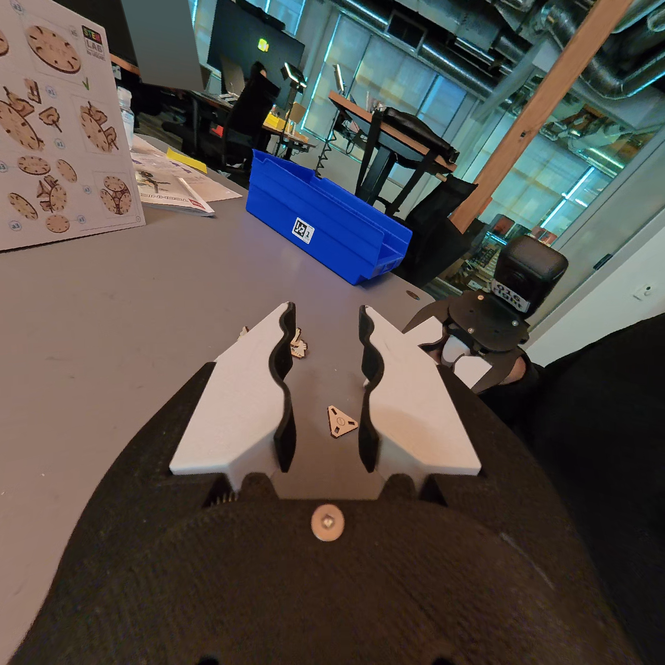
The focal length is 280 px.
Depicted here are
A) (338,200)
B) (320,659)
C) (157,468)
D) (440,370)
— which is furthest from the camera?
(338,200)

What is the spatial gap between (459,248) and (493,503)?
2.757m

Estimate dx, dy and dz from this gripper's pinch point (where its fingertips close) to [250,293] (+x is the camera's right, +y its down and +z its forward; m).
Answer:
(-0.095, -0.030, 0.171)

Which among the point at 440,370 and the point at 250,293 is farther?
the point at 250,293

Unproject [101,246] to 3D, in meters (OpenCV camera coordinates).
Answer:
(-0.222, -0.083, 0.268)

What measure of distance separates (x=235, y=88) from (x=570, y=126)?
4840 mm

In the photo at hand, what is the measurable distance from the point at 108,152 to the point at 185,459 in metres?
0.352

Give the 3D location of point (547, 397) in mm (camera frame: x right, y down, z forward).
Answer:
(234, 70, 304)

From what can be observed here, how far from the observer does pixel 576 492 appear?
0.223 m

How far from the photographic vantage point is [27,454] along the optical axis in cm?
13.1

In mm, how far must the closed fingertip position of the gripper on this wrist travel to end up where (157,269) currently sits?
223

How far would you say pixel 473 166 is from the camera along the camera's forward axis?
4893mm

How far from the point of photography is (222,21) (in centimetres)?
464.6

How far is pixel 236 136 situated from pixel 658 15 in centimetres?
301.6

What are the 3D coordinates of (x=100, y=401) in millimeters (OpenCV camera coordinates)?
(-136, 40, 163)

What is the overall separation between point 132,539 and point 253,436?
2.8 cm

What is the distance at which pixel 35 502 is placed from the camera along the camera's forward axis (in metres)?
0.120

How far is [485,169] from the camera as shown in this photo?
2396 millimetres

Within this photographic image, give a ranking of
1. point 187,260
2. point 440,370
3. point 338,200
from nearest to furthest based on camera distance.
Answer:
point 440,370 < point 187,260 < point 338,200

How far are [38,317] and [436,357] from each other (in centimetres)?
32.8

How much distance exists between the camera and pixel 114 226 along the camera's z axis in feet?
0.968

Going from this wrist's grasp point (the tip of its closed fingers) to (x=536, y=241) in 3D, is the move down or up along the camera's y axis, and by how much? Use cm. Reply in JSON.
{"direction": "up", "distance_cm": 5.4}

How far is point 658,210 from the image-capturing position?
232.2cm

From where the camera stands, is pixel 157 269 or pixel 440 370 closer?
pixel 440 370

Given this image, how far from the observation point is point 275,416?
0.075m

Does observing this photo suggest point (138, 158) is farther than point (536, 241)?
Yes

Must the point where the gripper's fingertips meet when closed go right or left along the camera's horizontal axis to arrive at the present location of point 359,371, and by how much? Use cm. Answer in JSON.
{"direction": "right", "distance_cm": 2.9}
